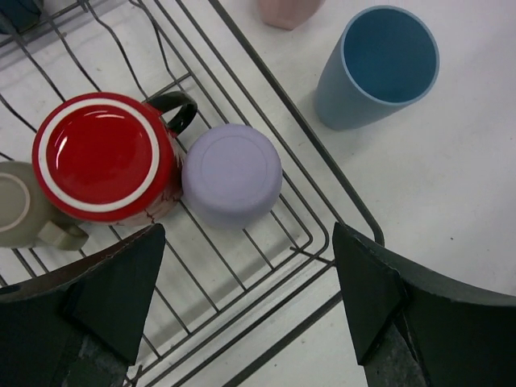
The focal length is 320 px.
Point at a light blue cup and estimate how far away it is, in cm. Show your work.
Position in the image: (382, 66)
Edge pixels: (315, 93), (431, 35)
Size in the image = √((431 - 315)² + (93 - 35)²) = 130 px
True size ≈ 10.3 cm
Depth = focal length · true size / size in the image = 320 · 10.3 / 130 = 25.4 cm
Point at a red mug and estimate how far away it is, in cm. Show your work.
Position in the image: (108, 161)
Edge pixels: (114, 93), (114, 223)
Size in the image = 223 - 93 = 130 px
True size ≈ 8.0 cm
Depth = focal length · true size / size in the image = 320 · 8.0 / 130 = 19.7 cm
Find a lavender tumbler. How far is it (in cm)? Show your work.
Position in the image: (231, 169)
Edge pixels: (189, 203), (274, 148)
Size in the image = √((274 - 189)² + (203 - 148)²) = 101 px
True size ≈ 5.9 cm
Depth = focal length · true size / size in the image = 320 · 5.9 / 101 = 18.7 cm
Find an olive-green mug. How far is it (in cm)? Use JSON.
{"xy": [31, 222], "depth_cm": 21.0}
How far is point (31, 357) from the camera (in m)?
0.070
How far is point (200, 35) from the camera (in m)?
0.317
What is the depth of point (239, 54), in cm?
32.0
